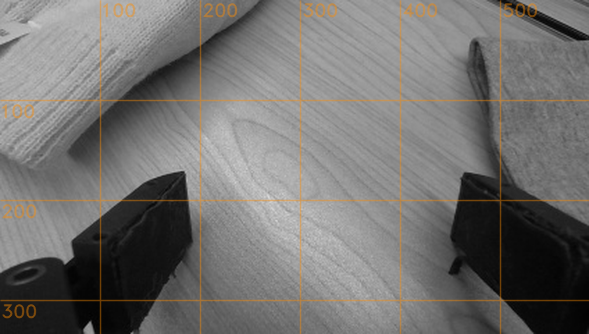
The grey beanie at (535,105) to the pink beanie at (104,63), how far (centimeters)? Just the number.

15.8

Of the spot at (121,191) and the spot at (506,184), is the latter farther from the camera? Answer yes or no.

No

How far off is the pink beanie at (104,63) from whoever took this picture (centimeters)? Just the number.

10.6

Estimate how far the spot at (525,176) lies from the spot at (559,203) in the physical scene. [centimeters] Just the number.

1.2

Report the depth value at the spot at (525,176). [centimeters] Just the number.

10.3

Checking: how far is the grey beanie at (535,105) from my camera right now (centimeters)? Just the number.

11.2

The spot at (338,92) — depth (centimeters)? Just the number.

12.7

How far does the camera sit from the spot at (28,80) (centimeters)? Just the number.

10.6

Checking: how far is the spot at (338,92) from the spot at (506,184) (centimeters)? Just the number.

7.3

